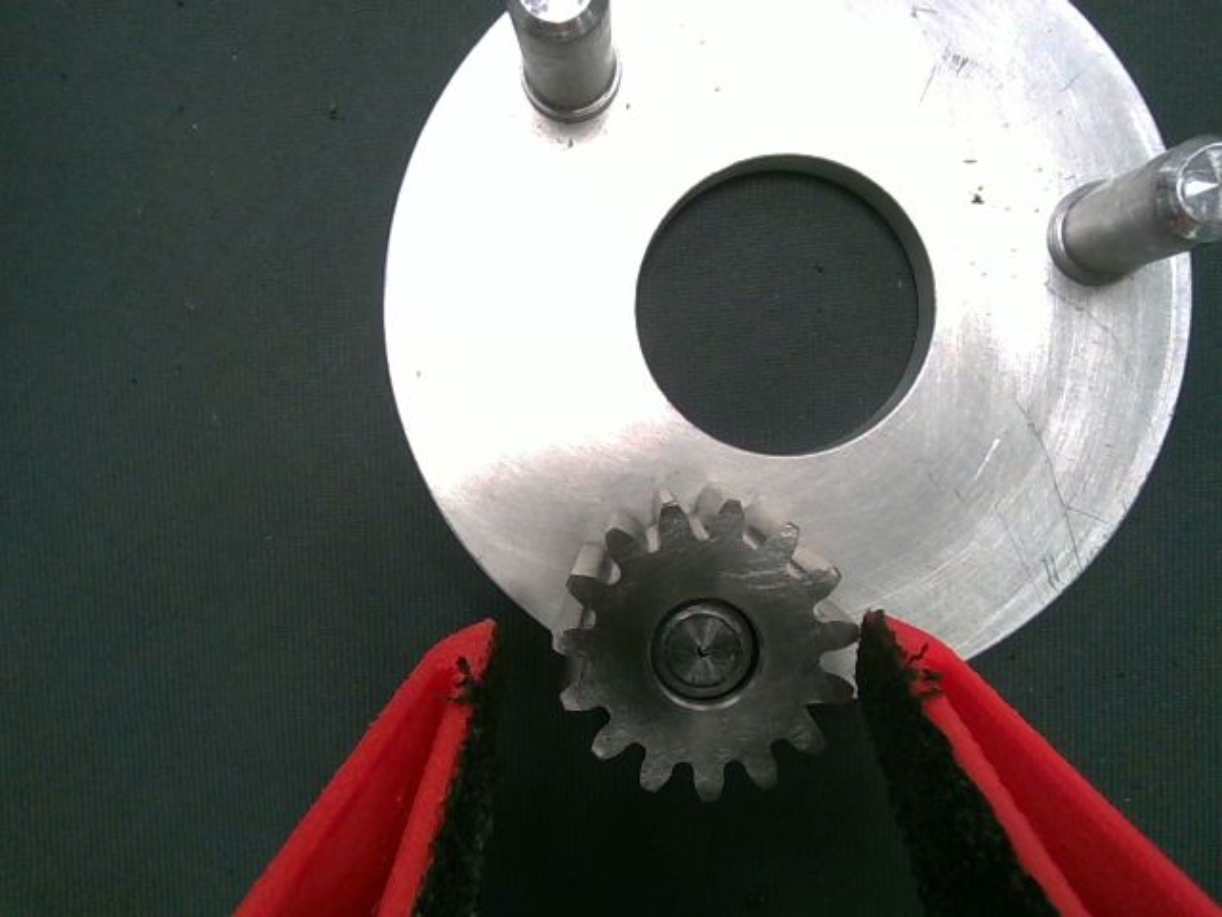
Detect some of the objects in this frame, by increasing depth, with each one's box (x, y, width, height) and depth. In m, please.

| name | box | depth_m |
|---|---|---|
| metal gear | [556, 489, 301, 311] | 0.093 |
| silver metal disc | [386, 0, 805, 655] | 0.121 |

